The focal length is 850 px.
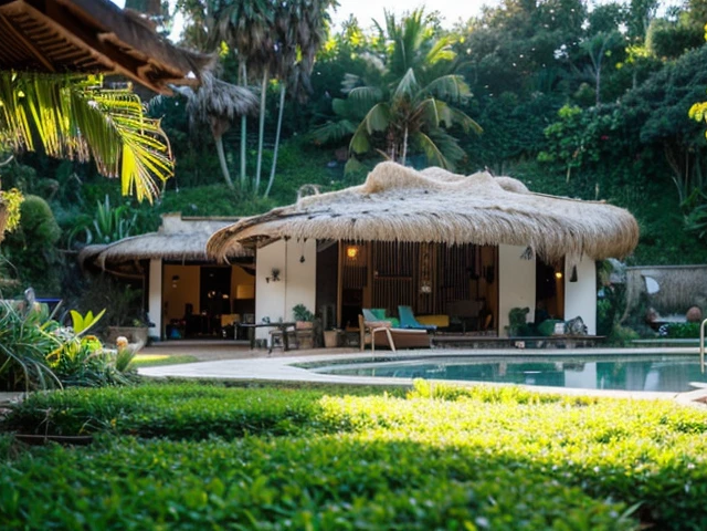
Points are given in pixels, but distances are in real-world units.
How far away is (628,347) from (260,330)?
6923 millimetres

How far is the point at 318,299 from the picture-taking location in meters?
17.1

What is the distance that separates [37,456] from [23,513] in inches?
59.7

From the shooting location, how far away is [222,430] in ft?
14.2

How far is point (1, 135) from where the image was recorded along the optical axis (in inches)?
264

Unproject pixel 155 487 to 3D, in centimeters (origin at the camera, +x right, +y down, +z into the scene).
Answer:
(-59, 66, 254)

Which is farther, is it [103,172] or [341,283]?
[341,283]

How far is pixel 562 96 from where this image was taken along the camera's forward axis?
30.7m

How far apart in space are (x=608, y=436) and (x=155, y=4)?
524 cm

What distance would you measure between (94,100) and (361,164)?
71.2 ft

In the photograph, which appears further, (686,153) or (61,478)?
(686,153)

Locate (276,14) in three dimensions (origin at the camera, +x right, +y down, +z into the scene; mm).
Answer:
(-2196, -7160, 24402)

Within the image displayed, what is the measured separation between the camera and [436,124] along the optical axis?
2632 centimetres

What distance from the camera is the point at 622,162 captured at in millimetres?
26769

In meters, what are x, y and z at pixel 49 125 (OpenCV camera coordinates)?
(-2.34, -1.07, 6.56)

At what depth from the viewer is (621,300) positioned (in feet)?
60.4

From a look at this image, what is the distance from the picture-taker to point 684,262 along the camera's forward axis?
24.0 m

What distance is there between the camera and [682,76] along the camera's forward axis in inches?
977

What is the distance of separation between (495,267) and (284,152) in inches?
539

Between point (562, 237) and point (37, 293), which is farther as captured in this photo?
point (37, 293)

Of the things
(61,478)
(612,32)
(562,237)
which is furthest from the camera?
(612,32)

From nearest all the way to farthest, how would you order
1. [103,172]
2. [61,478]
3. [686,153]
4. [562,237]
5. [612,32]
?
[61,478] → [103,172] → [562,237] → [686,153] → [612,32]

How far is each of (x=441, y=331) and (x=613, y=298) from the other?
3.68 metres
